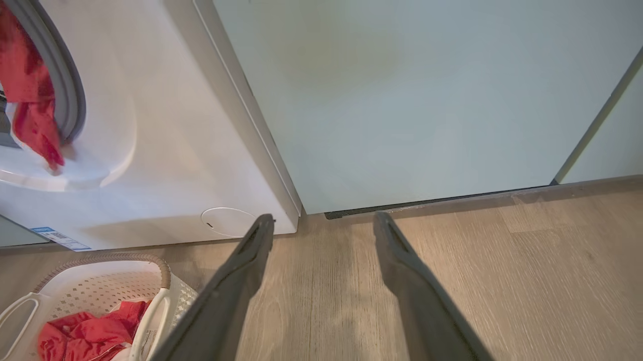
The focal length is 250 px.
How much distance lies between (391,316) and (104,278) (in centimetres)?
49.8

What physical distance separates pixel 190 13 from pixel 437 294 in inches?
10.34

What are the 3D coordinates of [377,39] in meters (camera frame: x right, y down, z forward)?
(0.051, -0.127, 0.215)

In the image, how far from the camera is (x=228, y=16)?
0.652 feet

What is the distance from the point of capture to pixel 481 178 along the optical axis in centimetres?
36.7

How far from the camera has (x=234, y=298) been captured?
0.221 feet

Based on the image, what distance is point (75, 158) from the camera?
1.146 ft

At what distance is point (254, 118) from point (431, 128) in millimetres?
211

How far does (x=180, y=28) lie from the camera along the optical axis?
0.204 metres

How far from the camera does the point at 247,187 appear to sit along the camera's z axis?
0.371 meters

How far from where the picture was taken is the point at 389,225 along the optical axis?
94mm

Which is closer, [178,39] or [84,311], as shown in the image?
[178,39]

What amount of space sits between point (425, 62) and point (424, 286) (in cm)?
22.8

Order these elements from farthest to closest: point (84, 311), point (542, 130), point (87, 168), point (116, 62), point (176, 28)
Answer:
point (84, 311) > point (87, 168) > point (542, 130) > point (116, 62) > point (176, 28)

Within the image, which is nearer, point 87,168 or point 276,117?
point 276,117

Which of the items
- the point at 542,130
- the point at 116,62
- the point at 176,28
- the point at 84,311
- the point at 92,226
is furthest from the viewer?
the point at 92,226

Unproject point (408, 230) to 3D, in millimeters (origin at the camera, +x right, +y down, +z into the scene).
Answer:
(168, 95, 469)

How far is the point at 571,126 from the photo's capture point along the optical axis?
29.0 cm

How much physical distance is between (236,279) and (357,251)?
41.6 cm

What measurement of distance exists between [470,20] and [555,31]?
0.275ft

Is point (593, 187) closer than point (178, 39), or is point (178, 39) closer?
point (178, 39)

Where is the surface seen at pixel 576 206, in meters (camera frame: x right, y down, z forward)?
(0.469, 0.045, 0.429)

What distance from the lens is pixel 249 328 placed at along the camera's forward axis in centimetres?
41.4
